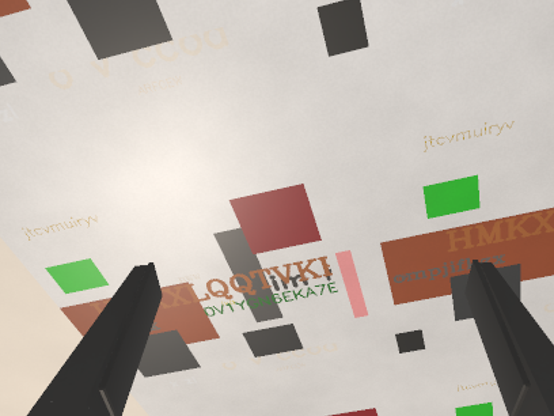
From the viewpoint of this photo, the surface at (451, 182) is 15.7 cm away.
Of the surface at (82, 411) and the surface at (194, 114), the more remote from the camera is the surface at (194, 114).
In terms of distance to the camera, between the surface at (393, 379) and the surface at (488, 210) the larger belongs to the surface at (393, 379).
